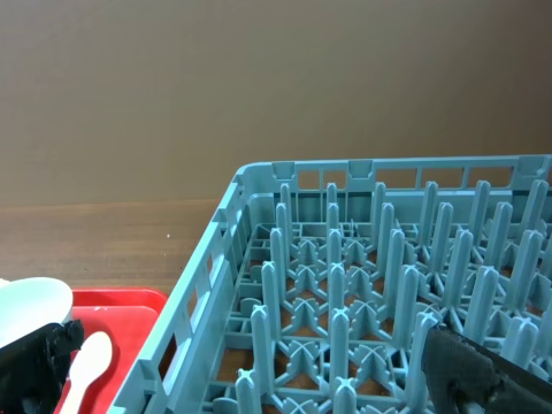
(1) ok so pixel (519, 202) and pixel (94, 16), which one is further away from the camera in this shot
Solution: pixel (94, 16)
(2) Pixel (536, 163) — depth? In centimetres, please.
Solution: 44
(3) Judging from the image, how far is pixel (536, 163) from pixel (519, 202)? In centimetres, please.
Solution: 5
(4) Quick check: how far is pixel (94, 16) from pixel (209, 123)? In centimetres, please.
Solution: 22
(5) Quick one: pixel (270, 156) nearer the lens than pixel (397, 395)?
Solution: no
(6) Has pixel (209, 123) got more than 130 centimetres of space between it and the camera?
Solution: no
